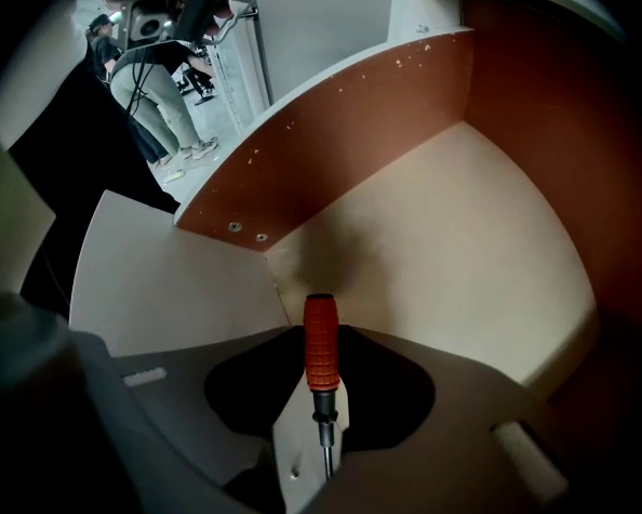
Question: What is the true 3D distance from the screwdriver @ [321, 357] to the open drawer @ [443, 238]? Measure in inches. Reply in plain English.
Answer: The 3D distance between the screwdriver @ [321, 357] and the open drawer @ [443, 238] comes to 5 in.

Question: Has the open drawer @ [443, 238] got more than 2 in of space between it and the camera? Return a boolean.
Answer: True

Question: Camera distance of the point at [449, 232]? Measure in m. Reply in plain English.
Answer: The z-distance from the camera to the point at [449, 232] is 0.11 m.

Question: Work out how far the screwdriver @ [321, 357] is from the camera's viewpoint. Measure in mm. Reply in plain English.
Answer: In camera coordinates, the screwdriver @ [321, 357] has a depth of 99 mm.

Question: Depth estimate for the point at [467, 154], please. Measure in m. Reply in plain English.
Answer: In camera coordinates, the point at [467, 154] has a depth of 0.10 m.

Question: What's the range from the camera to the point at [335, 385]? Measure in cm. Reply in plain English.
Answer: Along the camera's viewing axis, the point at [335, 385] is 10 cm out.

